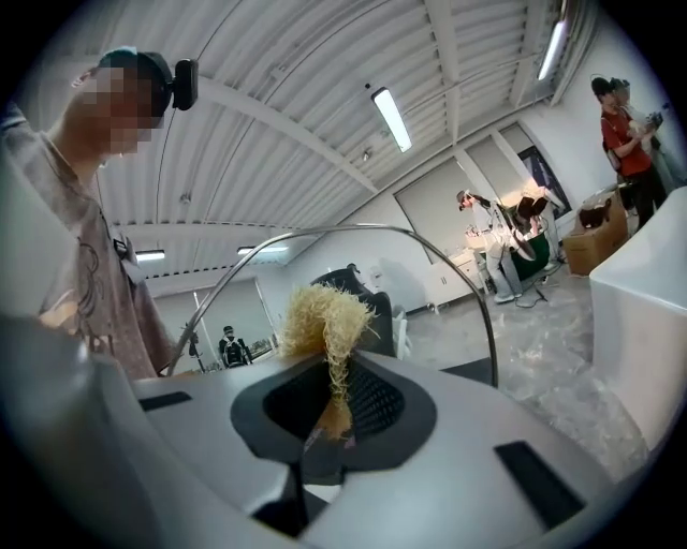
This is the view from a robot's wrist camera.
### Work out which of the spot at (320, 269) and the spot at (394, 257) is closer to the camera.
spot at (394, 257)

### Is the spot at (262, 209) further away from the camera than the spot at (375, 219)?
no

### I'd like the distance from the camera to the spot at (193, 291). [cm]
316

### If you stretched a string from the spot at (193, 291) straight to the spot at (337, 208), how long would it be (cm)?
410

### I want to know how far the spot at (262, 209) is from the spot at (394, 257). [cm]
275

